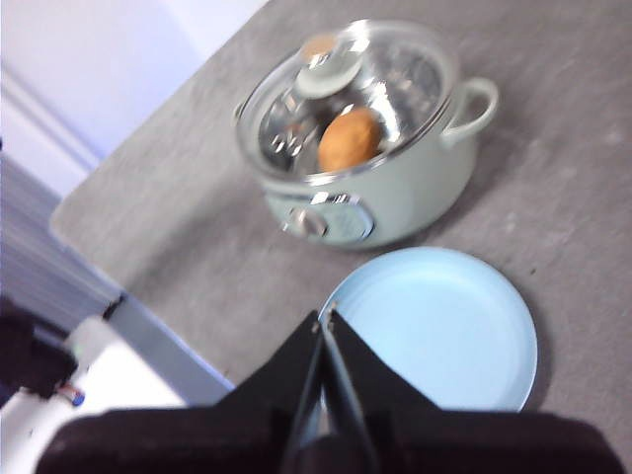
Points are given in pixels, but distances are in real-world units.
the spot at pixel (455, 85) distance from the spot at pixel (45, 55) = 51 inches.
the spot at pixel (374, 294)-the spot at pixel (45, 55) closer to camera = The spot at pixel (374, 294).
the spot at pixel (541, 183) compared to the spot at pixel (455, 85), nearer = The spot at pixel (455, 85).
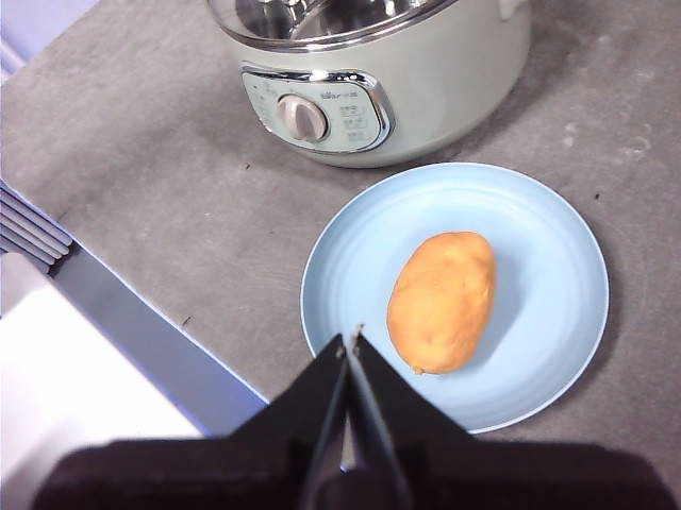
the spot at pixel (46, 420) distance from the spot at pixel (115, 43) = 20 inches.
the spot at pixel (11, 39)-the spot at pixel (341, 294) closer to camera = The spot at pixel (341, 294).
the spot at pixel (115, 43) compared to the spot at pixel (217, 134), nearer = The spot at pixel (217, 134).
